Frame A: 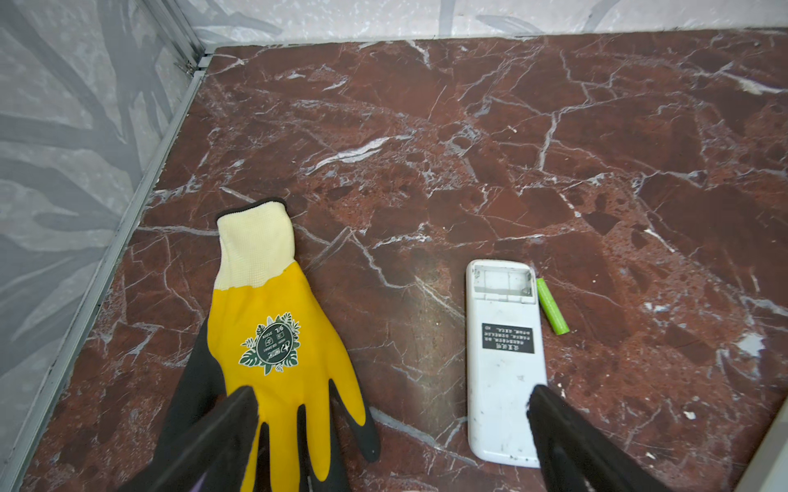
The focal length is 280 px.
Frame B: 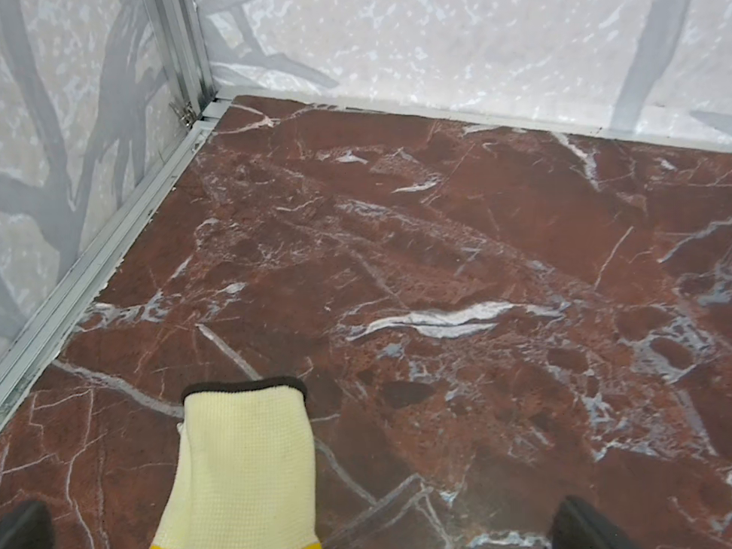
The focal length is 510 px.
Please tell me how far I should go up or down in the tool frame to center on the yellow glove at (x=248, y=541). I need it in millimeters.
down by 110 millimeters

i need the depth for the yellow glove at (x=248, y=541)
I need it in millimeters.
209 millimeters

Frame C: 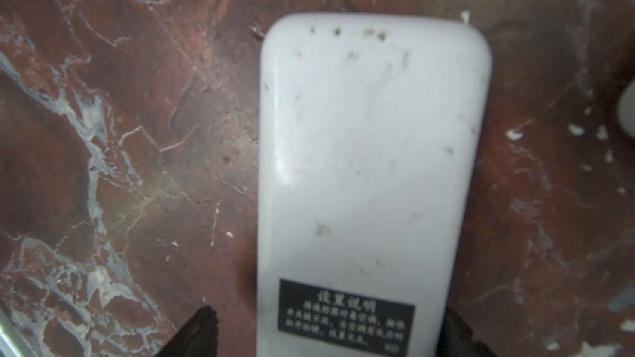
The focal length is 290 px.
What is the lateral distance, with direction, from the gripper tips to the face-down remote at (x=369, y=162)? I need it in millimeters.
right by 13 millimeters

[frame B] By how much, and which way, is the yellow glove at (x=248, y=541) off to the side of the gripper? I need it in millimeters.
left by 21 millimeters

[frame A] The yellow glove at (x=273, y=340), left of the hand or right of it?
left

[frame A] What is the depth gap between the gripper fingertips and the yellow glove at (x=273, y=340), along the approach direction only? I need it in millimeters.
95 millimeters

